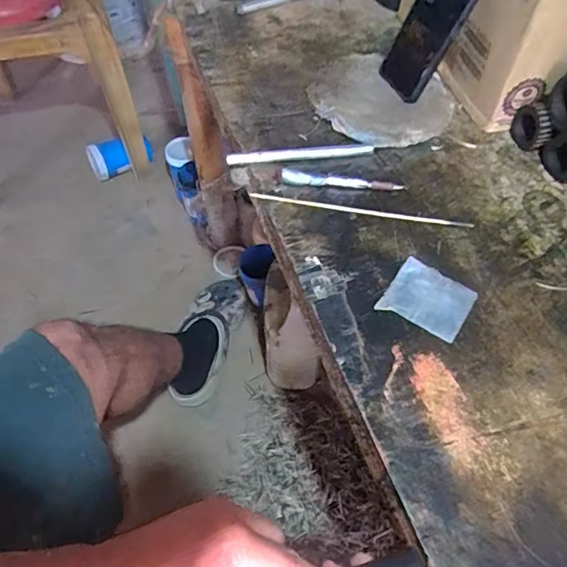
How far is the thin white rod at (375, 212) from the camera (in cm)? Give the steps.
Edges: (248, 195), (472, 226)
True size parallel to the image plane ~ 23.1 cm
Size in pixels = sqrt((472 - 248)**2 + (226 - 195)**2) = 226 px
Focal length ~ 500 px
Depth = focal length * true size / size in pixels = 500 * 23.1 / 226 = 51.1 cm
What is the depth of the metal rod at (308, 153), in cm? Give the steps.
Edges: (226, 161), (374, 148)
True size parallel to the image plane ~ 16.3 cm
Size in pixels = sqrt((374 - 226)**2 + (161 - 148)**2) = 149 px
Depth = focal length * true size / size in pixels = 500 * 16.3 / 149 = 54.7 cm
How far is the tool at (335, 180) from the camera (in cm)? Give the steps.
Edges: (281, 173), (405, 189)
True size parallel to the image plane ~ 13.0 cm
Size in pixels = sqrt((405 - 281)**2 + (189 - 173)**2) = 125 px
Depth = focal length * true size / size in pixels = 500 * 13.0 / 125 = 52.0 cm
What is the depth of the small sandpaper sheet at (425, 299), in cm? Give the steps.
Edges: (391, 281), (464, 322)
True size parallel to the image plane ~ 7.5 cm
Size in pixels = sqrt((464 - 391)**2 + (322 - 281)**2) = 84 px
Depth = focal length * true size / size in pixels = 500 * 7.5 / 84 = 44.6 cm
